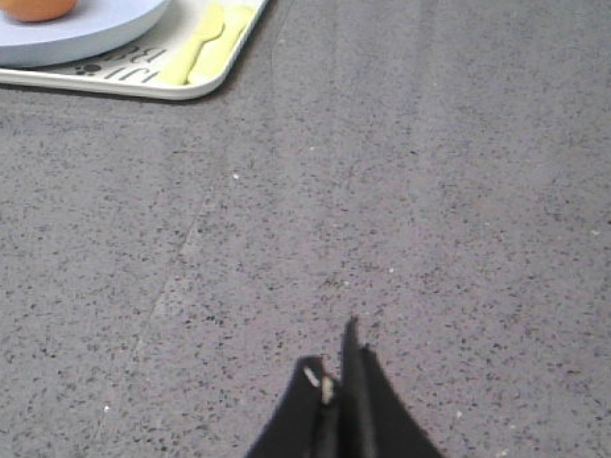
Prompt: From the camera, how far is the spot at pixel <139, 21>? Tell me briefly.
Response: 51.6 cm, roughly.

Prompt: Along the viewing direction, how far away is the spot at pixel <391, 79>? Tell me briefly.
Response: Estimated at 50.5 cm.

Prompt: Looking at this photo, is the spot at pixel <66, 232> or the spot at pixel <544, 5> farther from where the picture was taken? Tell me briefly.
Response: The farther one is the spot at pixel <544, 5>.

